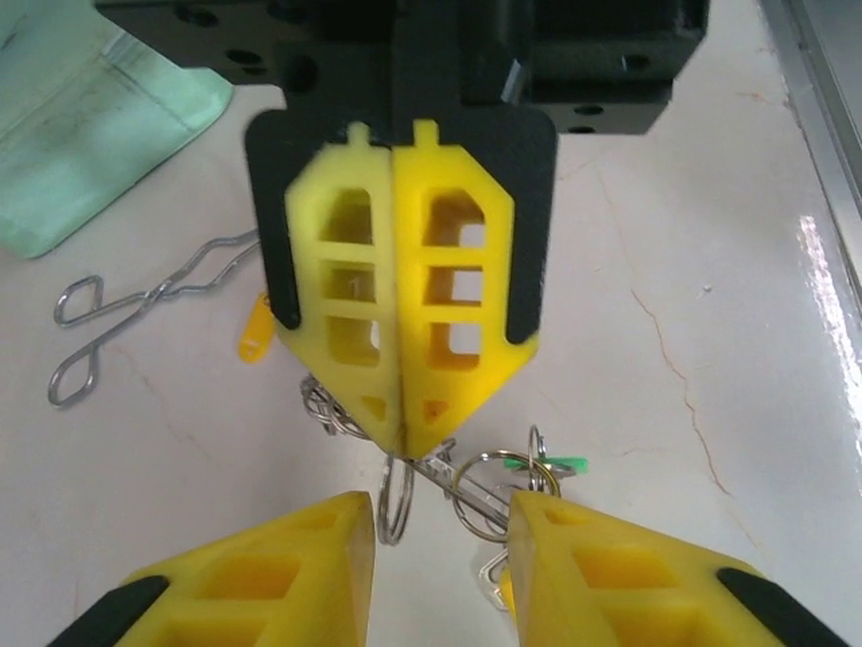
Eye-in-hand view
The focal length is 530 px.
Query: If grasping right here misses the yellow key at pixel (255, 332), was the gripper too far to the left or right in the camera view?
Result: Right.
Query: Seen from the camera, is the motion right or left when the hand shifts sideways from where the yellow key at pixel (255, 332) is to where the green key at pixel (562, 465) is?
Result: Right.
